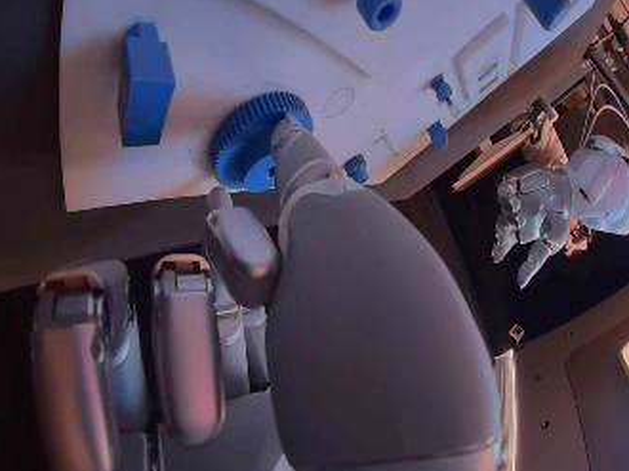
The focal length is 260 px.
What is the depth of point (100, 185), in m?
0.113
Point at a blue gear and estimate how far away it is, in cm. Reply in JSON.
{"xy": [239, 149], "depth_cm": 12.6}
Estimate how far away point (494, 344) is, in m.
2.124
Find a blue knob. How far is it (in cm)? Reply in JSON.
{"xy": [380, 2], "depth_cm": 6.3}
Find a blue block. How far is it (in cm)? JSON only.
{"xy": [147, 86], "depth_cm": 5.5}
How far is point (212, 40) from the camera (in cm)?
8.1
